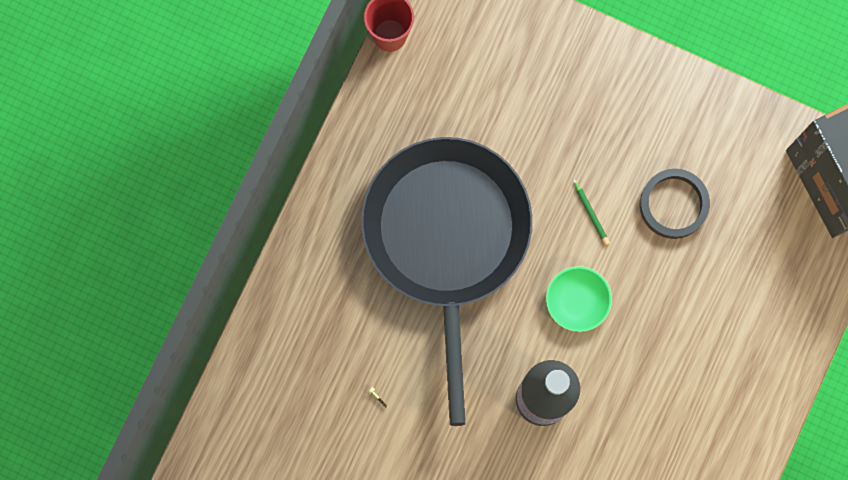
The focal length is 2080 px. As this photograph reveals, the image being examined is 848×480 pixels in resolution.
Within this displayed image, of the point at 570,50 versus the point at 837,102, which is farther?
the point at 837,102

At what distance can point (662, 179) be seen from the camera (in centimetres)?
294.5

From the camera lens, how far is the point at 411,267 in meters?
2.94

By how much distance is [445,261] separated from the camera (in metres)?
2.94

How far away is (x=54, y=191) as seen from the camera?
3.75 m

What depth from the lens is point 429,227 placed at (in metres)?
2.95

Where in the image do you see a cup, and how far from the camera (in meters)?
(389, 23), 2.992 meters

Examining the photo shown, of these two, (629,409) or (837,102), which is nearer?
(629,409)

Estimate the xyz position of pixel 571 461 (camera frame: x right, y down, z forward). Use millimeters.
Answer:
(206, 309, 2904)

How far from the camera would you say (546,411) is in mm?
2714

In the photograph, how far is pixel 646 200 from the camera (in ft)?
9.63

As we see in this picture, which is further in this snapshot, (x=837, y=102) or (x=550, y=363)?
(x=837, y=102)

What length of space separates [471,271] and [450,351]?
133mm

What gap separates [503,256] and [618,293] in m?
0.17

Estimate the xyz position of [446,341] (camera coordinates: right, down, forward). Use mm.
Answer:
(31, 140, 2879)

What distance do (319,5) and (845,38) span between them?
3.158 feet

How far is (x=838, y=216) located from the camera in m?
2.87

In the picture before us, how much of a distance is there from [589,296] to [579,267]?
4.7cm

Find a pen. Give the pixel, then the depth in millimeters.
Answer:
(592,214), 2947 millimeters
